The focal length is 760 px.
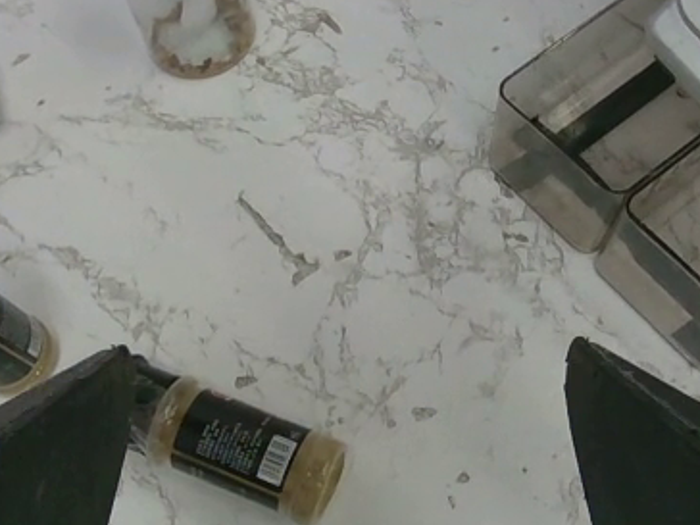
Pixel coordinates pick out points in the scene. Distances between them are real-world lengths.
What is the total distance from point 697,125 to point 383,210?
17.5cm

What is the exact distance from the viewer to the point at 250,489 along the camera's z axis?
0.308 meters

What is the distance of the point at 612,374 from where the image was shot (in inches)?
4.85

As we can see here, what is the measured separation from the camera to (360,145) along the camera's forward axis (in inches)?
16.18

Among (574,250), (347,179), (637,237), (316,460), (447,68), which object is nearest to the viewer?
(316,460)

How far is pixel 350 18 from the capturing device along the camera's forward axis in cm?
45.0

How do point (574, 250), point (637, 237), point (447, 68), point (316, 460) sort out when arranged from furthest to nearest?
point (447, 68) → point (574, 250) → point (637, 237) → point (316, 460)

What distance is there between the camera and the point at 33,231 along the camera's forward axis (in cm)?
40.2

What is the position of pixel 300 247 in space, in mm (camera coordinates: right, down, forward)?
(-25, -8, 387)

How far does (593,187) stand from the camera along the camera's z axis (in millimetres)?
331

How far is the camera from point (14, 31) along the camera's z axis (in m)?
0.463

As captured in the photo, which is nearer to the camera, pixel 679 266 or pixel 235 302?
pixel 679 266

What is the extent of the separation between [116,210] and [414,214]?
0.520ft

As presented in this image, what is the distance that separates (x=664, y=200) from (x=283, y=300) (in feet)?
0.656

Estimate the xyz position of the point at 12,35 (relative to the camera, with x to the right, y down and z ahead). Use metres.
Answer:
(-0.206, -0.139, 0.462)

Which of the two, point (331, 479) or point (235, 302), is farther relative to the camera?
point (235, 302)

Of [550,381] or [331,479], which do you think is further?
[550,381]

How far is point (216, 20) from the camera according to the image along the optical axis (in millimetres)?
412

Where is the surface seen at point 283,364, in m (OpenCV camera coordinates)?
(-0.032, 0.049, 0.361)

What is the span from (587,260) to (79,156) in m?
0.278

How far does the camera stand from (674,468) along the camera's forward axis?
0.098 meters

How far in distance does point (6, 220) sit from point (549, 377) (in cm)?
29.3

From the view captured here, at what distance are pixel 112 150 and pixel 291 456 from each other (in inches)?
8.31
